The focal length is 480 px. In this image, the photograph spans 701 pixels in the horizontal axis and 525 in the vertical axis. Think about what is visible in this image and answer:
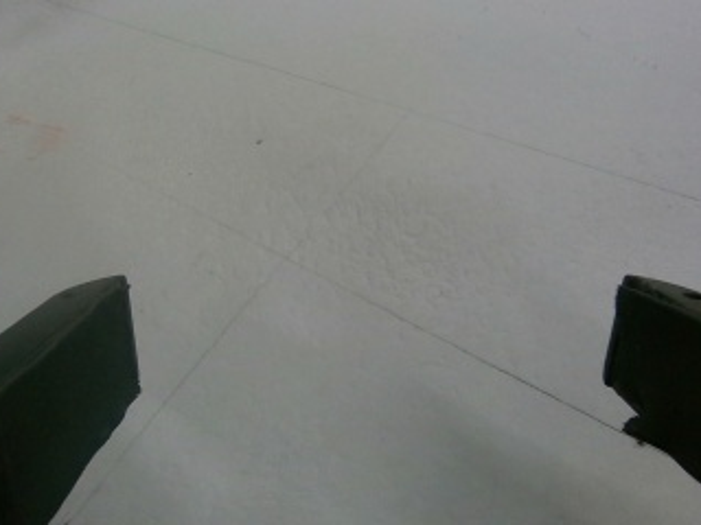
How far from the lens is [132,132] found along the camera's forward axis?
228 millimetres

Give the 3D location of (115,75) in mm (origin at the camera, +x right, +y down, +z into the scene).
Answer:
(-131, -104, 257)

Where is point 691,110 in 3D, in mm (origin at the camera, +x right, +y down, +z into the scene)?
(136, -61, 197)

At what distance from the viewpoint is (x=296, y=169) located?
202 mm

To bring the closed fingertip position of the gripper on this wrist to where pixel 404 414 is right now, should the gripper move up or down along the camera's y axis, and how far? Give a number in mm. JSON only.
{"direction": "down", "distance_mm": 38}

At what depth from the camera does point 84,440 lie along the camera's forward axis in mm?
67

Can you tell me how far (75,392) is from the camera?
65 millimetres

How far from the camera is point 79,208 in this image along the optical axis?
201mm

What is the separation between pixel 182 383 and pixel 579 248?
141 millimetres

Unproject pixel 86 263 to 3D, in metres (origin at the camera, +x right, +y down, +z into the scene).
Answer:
(-0.105, 0.000, 0.184)

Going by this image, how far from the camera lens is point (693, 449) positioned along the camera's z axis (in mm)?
79

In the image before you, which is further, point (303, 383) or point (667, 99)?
point (667, 99)

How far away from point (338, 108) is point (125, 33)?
159mm

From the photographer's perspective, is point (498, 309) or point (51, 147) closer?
point (498, 309)

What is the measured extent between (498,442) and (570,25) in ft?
0.682

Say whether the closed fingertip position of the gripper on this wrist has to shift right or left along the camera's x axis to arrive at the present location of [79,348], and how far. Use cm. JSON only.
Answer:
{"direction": "left", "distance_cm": 4.2}

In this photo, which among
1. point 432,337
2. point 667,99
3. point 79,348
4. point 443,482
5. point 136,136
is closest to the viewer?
point 79,348

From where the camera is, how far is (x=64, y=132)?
0.233m

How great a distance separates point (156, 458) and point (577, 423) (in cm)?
12.2

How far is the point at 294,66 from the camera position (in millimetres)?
244

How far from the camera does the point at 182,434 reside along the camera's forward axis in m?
0.144

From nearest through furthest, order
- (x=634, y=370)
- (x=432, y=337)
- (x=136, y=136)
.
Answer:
(x=634, y=370) → (x=432, y=337) → (x=136, y=136)

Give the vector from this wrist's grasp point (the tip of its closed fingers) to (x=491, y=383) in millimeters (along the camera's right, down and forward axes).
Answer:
(39, 30, 31)

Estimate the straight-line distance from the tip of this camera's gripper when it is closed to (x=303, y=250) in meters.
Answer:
0.069

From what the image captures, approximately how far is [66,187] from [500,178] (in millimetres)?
189

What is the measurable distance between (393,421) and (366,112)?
0.138m

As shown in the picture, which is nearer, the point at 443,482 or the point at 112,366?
the point at 112,366
